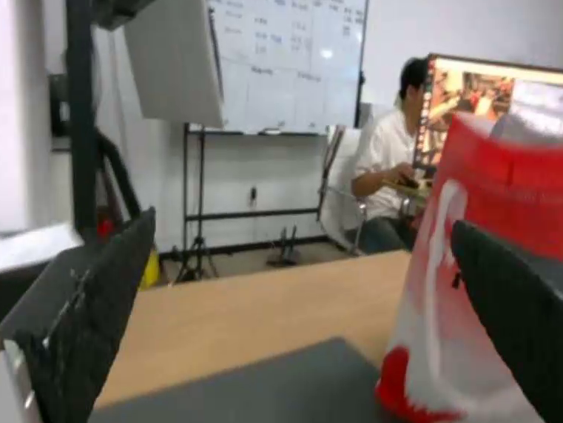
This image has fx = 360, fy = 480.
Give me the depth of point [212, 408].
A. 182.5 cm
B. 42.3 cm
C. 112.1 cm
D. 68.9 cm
B
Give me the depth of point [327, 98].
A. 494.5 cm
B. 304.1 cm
B
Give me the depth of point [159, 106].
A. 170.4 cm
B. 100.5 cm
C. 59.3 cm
A
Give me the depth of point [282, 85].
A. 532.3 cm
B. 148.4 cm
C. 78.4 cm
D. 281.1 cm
D
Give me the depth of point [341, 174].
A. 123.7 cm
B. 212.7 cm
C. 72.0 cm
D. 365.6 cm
B
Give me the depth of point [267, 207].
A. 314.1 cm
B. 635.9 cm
A
